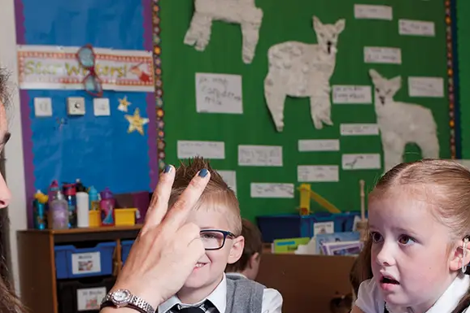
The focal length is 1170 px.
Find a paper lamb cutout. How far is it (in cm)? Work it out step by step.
Location: (304, 73)
Endpoints: (278, 130), (325, 24)
Size in the image = sqrt((325 - 278)^2 + (130 - 24)^2) = 116 px
True size: about 36.7 cm
Distance from the camera = focal length * true size / size in the image = 1170 * 36.7 / 116 = 370.2 cm
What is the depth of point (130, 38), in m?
3.37
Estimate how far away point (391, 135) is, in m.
3.90
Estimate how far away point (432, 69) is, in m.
3.97
